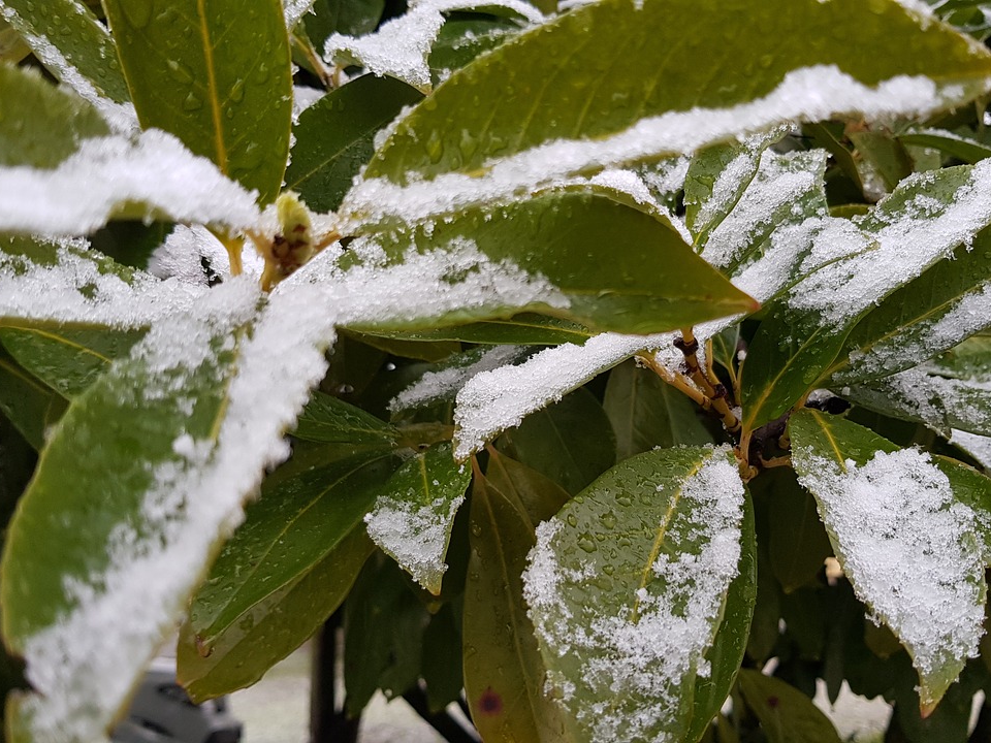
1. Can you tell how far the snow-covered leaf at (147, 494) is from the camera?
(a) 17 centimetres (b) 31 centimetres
a
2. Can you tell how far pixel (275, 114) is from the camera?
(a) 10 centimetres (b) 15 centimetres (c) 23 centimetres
c
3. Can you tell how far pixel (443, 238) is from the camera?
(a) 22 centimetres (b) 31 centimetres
a
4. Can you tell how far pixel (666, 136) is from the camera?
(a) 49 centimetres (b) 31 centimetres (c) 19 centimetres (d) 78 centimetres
c
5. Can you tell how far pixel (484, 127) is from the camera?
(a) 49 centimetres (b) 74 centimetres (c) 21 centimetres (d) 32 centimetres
c
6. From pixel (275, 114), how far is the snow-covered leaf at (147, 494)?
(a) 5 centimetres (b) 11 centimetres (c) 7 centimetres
b
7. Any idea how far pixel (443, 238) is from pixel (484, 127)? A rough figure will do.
3 centimetres
